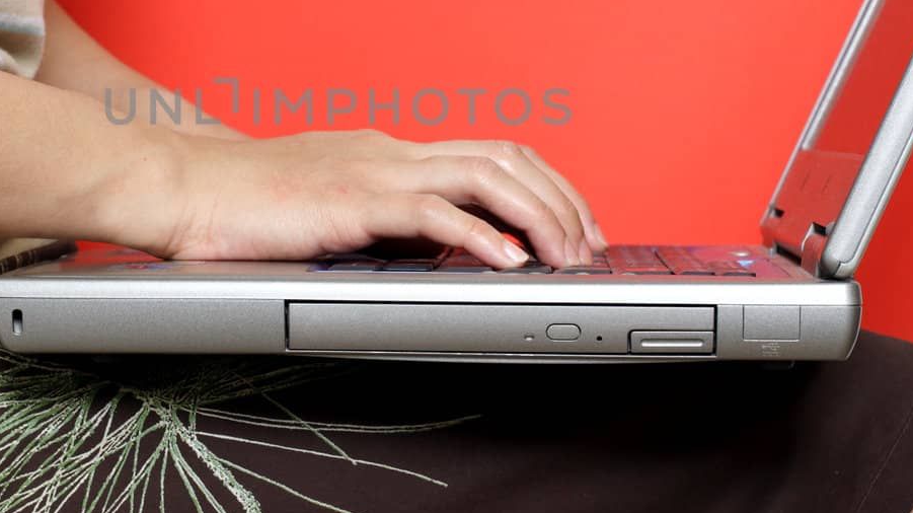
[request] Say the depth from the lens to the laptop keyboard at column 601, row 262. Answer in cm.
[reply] 53.1
